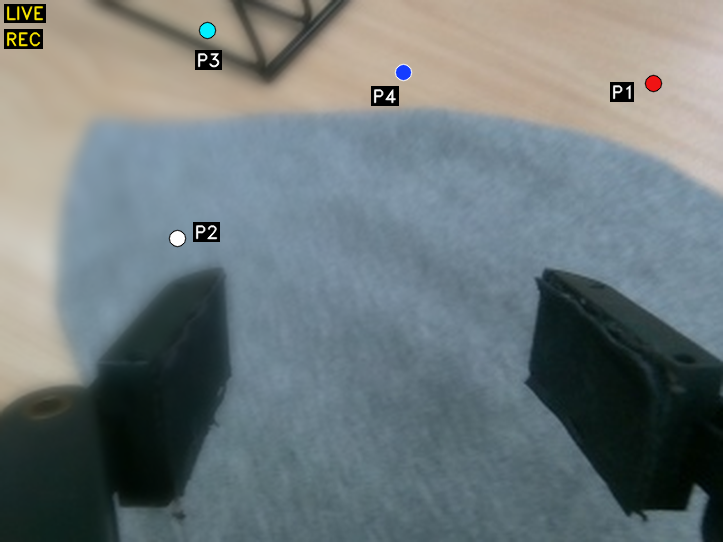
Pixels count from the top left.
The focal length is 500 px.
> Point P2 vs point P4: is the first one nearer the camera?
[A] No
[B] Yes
[B] Yes
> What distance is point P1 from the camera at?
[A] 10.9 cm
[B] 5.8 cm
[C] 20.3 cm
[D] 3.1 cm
[C] 20.3 cm
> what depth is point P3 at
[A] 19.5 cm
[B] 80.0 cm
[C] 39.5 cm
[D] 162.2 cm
[A] 19.5 cm
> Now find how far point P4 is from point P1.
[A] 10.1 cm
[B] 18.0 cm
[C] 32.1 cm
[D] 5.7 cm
[A] 10.1 cm
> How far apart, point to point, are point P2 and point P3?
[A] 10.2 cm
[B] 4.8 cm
[A] 10.2 cm
